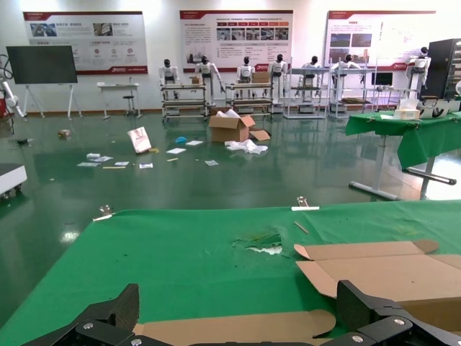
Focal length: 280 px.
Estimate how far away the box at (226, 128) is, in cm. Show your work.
Actual span ≈ 62.0 cm
Endpoints: (211, 129), (248, 128)
Span in pixels = √((248 - 211)² + (129 - 128)²) = 37 px
Depth = focal length · actual span / span in pixels = 280 · 62.0 / 37 = 469.2 cm
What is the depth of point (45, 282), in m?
0.499
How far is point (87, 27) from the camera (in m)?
6.432
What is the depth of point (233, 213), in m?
0.746
